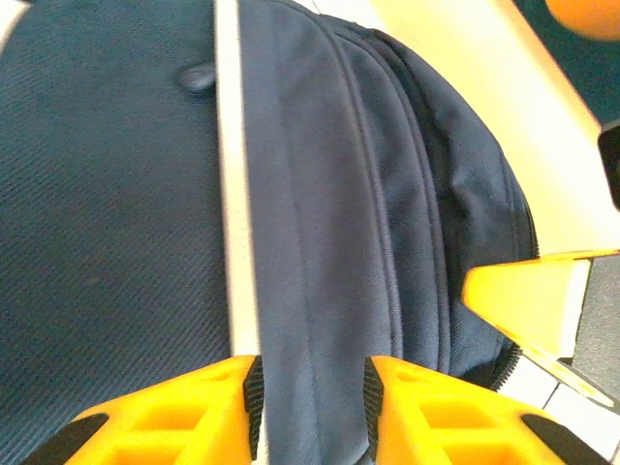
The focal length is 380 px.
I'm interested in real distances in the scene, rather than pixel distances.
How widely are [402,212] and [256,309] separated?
7.6 centimetres

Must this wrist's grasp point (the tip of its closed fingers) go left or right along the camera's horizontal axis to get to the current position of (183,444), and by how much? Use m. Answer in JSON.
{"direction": "left", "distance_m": 0.020}

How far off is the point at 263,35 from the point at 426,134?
0.093 m

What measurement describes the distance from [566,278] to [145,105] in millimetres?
182

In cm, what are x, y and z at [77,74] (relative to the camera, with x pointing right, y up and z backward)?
(-10.3, 7.2, -16.9)

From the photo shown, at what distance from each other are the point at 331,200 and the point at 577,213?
0.474 meters

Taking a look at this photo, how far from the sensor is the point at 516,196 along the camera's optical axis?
0.168 meters

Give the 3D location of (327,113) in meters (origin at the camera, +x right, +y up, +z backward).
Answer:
(0.009, 0.055, -0.176)

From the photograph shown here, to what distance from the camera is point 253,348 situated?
140mm

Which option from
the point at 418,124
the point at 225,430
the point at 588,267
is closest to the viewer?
the point at 225,430

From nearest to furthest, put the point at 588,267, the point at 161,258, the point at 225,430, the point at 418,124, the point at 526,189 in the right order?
1. the point at 225,430
2. the point at 588,267
3. the point at 161,258
4. the point at 418,124
5. the point at 526,189

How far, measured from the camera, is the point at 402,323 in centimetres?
15.4

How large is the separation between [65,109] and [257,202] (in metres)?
0.091

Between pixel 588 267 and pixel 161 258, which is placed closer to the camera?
pixel 588 267

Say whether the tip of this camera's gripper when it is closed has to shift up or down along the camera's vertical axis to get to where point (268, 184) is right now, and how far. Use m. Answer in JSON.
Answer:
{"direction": "up", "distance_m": 0.055}

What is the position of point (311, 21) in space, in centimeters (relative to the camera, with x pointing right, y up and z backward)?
(0.2, 11.0, -19.7)

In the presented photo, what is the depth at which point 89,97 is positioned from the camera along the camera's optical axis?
0.167 m

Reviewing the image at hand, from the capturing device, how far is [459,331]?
0.156 m

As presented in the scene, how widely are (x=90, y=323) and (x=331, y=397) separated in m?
0.092

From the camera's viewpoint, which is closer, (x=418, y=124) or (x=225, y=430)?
(x=225, y=430)

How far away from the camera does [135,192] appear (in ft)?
0.517

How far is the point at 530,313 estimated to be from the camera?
131 millimetres

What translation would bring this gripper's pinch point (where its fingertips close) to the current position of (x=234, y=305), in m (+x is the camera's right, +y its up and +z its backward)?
(-0.029, 0.007, -0.051)

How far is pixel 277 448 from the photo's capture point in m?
0.133

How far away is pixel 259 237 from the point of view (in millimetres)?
153

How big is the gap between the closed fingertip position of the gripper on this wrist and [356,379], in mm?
55

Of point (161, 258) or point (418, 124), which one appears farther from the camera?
point (418, 124)
